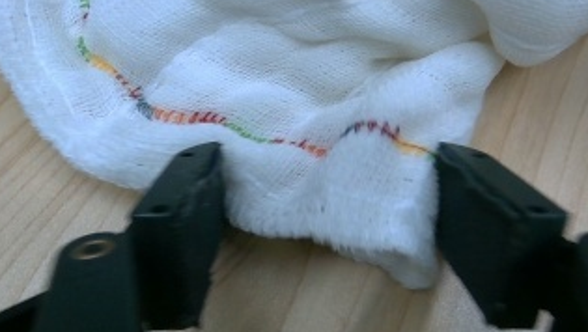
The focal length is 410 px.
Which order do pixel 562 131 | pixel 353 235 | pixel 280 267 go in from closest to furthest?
1. pixel 353 235
2. pixel 280 267
3. pixel 562 131

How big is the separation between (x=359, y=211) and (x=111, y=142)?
0.064m

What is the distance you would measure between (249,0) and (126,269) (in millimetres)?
72

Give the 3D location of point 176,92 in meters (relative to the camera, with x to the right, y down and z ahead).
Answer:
(-0.030, -0.019, 0.105)

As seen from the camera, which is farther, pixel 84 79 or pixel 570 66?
pixel 570 66

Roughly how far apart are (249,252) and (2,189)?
0.229ft

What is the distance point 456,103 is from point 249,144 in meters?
0.051

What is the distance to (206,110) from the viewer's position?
0.103m

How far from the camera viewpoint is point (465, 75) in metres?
0.097

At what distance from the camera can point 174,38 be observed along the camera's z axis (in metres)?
0.107

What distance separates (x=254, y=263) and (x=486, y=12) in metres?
0.081

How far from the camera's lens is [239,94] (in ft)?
0.338

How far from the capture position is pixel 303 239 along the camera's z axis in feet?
0.343

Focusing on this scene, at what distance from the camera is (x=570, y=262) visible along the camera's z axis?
6.3cm

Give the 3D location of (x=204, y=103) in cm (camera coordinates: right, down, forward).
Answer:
(-2.3, -1.6, 10.3)

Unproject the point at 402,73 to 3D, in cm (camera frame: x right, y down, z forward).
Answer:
(2.6, -2.2, 9.6)

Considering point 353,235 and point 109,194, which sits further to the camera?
point 109,194

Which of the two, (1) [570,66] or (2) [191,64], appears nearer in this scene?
(2) [191,64]

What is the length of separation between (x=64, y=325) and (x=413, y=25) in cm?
9.2

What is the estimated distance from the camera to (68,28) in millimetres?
115

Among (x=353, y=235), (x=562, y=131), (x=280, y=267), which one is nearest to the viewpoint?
(x=353, y=235)

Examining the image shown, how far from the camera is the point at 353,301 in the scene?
9.7 centimetres

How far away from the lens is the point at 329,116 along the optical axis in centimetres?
10.1
